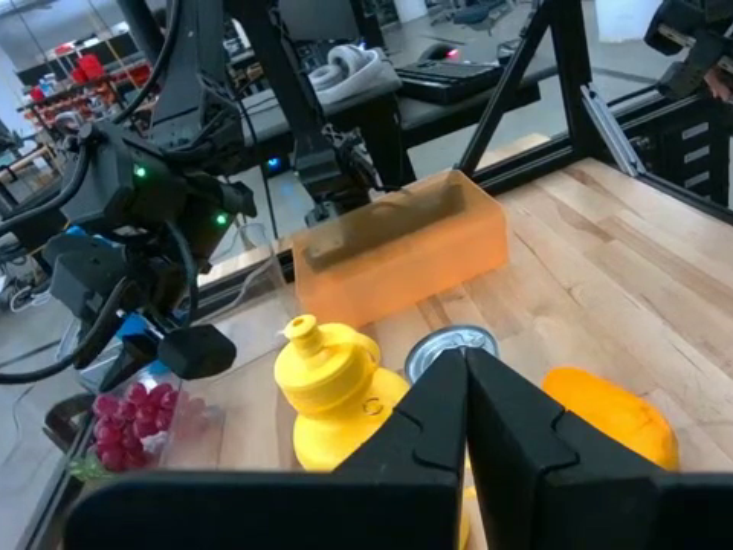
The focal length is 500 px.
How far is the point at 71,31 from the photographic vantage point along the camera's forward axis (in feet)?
14.872

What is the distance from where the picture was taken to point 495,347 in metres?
0.427

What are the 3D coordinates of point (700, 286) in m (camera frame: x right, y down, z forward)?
(0.308, 0.011, 0.425)

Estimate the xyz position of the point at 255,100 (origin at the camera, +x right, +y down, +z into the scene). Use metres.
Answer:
(-0.256, -0.409, 1.194)

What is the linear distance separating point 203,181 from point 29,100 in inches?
205.56

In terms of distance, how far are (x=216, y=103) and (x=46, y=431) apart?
0.444 m

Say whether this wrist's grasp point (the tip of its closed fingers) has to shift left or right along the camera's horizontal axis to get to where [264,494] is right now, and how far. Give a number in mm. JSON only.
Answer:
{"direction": "left", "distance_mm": 29}

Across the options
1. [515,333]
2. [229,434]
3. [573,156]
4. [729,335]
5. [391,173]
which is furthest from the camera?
[391,173]

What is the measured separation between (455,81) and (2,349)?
365.5 cm

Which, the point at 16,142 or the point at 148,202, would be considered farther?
the point at 16,142

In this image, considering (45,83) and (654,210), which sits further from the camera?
(45,83)

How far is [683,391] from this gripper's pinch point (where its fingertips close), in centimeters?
32.9

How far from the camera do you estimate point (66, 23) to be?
4512 mm

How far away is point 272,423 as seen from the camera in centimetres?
50.3

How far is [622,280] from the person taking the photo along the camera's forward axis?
47.3 centimetres

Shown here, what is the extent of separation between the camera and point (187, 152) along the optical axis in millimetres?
413

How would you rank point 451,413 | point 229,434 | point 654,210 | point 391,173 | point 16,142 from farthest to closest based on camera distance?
point 16,142 > point 391,173 > point 654,210 > point 229,434 > point 451,413

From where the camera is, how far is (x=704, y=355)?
1.196ft

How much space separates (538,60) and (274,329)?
2.479 feet

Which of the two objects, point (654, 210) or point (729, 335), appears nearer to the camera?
point (729, 335)

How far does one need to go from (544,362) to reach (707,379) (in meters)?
0.128

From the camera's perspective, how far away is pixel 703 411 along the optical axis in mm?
328

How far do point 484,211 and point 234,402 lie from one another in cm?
35.6

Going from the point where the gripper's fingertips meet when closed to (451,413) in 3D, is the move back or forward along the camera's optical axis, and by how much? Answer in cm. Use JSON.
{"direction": "back", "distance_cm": 3.5}

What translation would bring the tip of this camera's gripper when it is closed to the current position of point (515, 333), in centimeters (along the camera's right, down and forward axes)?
(12.4, 3.7, 36.4)

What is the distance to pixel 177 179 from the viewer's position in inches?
15.73

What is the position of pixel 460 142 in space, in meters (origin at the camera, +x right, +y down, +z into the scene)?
(0.199, -0.278, 1.028)
